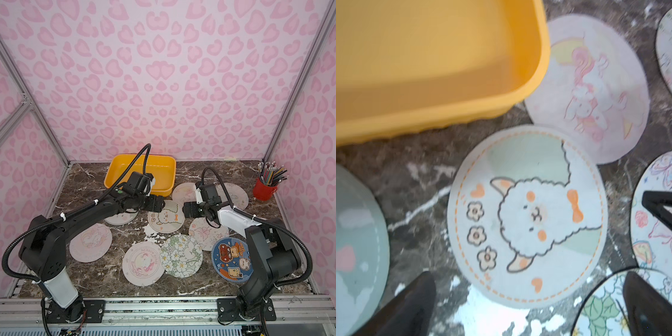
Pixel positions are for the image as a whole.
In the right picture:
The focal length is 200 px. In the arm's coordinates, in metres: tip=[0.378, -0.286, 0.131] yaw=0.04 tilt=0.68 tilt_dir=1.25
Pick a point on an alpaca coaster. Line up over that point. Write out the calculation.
Alpaca coaster: at (527, 215)
Going straight down, the gripper lands at: (497, 238)
Gap right in the image ≈ 0.031 m
Gap up in the image ≈ 0.021 m
Image right, in the arm's axes = (cos(yaw), sin(yaw)) = (cos(0.04), sin(0.04)) = (0.999, 0.040)
Image up, in the arm's axes = (-sin(yaw), cos(yaw)) = (-0.040, 0.999)
Move = gap right × image right + gap up × image up = 0.031 × (0.999, 0.040) + 0.021 × (-0.040, 0.999) = (0.030, 0.022) m
Goal = tip + move = (0.378, -0.286) + (0.030, 0.022) = (0.408, -0.264) m
Length of the move = √(0.030² + 0.022²) = 0.037 m
Already lined up (within 0.02 m)? 0.037 ≥ 0.02, so no
